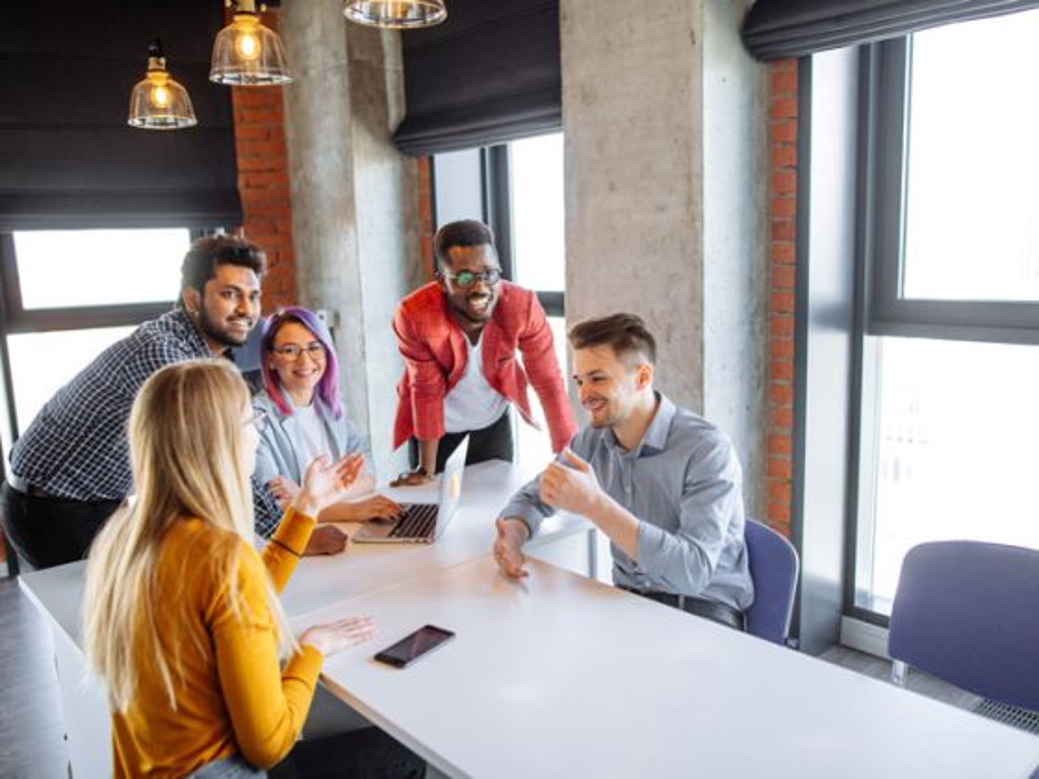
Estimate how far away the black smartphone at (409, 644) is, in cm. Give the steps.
Edges: (373, 659), (455, 634)
Actual span parallel to the image plane ≈ 16.5 cm
Span in the image = √((455 − 373)² + (659 − 634)²) = 86 px
Focal length ≈ 860 px
Distance from the camera = focal length × actual span ÷ span in the image = 860 × 16.5 ÷ 86 = 165.0 cm
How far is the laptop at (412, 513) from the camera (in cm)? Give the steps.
Edges: (353, 538), (467, 454)
Actual span parallel to the image plane ≈ 37.8 cm
Span in the image = √((467 − 353)² + (538 − 454)²) = 142 px
Distance from the camera = focal length × actual span ÷ span in the image = 860 × 37.8 ÷ 142 = 228.9 cm
